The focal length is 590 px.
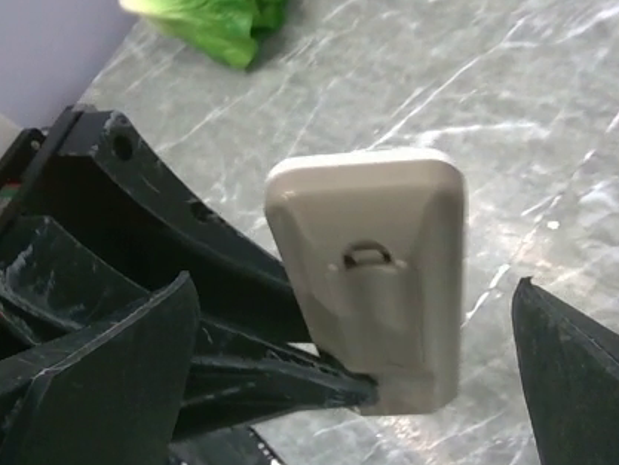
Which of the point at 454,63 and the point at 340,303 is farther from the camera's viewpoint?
the point at 454,63

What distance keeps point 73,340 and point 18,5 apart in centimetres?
63.0

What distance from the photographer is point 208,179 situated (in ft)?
1.821

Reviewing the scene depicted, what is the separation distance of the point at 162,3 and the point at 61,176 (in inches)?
16.65

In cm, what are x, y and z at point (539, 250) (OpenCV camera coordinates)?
(15.9, 1.2, 39.0)

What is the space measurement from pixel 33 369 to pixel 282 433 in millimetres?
375

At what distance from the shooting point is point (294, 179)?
0.458 feet

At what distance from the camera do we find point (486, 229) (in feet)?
1.354

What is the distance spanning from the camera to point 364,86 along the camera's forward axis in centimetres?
50.0

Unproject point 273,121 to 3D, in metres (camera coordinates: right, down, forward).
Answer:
(-0.032, -0.102, 0.538)

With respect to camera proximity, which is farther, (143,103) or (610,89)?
(143,103)

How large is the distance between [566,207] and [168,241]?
11.80 inches

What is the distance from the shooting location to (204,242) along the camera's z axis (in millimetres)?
192

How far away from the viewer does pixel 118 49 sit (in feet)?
2.223

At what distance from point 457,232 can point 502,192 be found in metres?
0.295

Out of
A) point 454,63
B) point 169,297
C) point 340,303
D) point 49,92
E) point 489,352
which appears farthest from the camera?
point 49,92

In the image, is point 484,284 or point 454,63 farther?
point 454,63

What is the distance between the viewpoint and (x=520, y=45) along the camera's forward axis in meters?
0.440

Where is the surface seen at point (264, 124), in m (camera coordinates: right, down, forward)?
(-0.040, -0.100, 0.541)

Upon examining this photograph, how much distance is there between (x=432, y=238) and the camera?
0.139 m

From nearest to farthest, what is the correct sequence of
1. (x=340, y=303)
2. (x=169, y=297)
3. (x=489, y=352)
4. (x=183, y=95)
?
(x=169, y=297), (x=340, y=303), (x=489, y=352), (x=183, y=95)

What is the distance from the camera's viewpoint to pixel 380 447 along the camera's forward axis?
0.406 m
